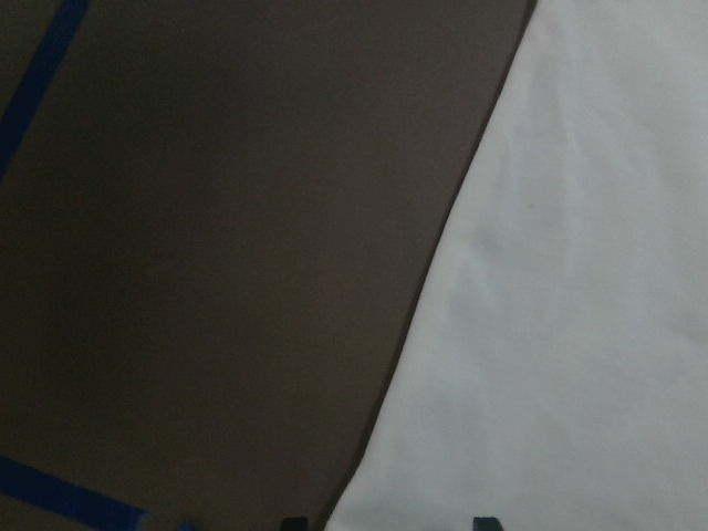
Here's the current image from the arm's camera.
Question: If I'm looking through this camera, how far away is the spot at (20,466)?
(1) 3.2 inches
(2) 6.4 inches
Answer: 2

Question: Looking at this photo, what's the depth of the spot at (516,339)?
(1) 3.6 inches
(2) 6.9 inches
Answer: 2

Question: Straight-line distance, the spot at (20,466) to the spot at (2,59)?
(1) 5.6 inches
(2) 10.7 inches
(3) 2.9 inches
(4) 1.5 inches
Answer: 1

Question: Find the depth of the spot at (205,240).
(1) 6.9 inches
(2) 12.9 inches
(3) 3.7 inches
Answer: 1

Question: How far from the camera would you say the spot at (71,248) is?
(1) 6.8 inches
(2) 11.8 inches
Answer: 1

Question: how far apart the spot at (205,240) and the spot at (71,248)
(1) 1.8 inches
(2) 1.0 inches
Answer: 1

Question: Checking: how far is the spot at (516,339) from the spot at (128,30)?
(1) 31.0 inches
(2) 14.7 inches
(3) 3.3 inches
(4) 7.0 inches
Answer: 4

